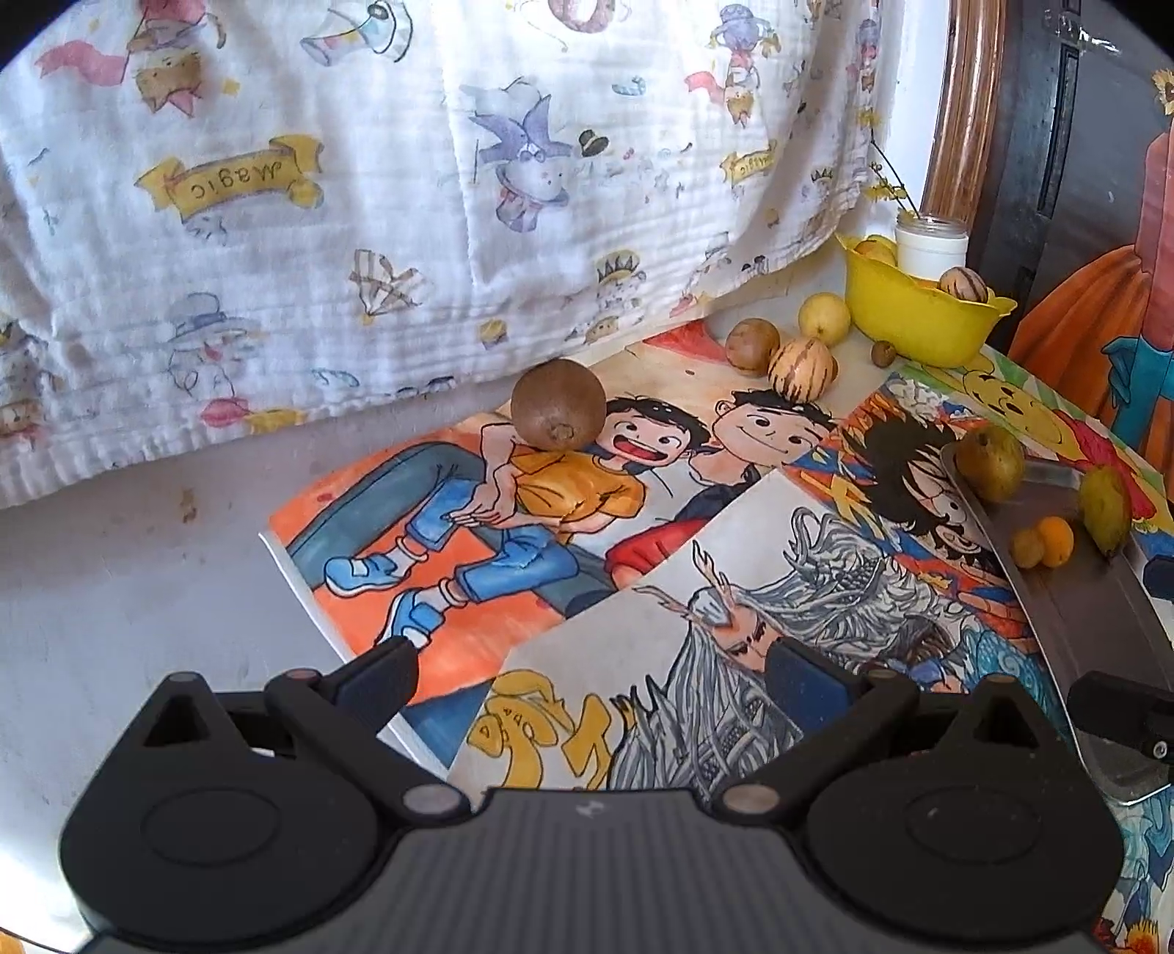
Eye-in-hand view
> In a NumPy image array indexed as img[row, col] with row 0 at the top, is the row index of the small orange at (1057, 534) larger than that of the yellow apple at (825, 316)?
yes
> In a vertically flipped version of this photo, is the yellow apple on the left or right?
right
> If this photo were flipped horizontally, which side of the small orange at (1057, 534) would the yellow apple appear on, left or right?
right
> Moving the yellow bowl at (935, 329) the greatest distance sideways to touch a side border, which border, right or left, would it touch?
left
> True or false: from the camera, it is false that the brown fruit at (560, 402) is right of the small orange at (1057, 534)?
true
